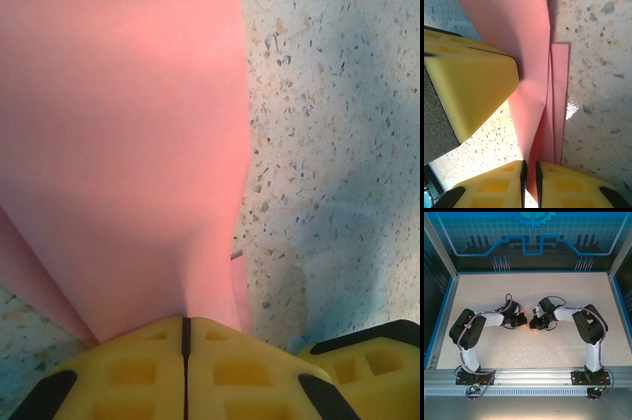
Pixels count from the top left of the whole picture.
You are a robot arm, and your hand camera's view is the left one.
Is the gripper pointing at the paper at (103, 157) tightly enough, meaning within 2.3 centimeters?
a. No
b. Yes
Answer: a
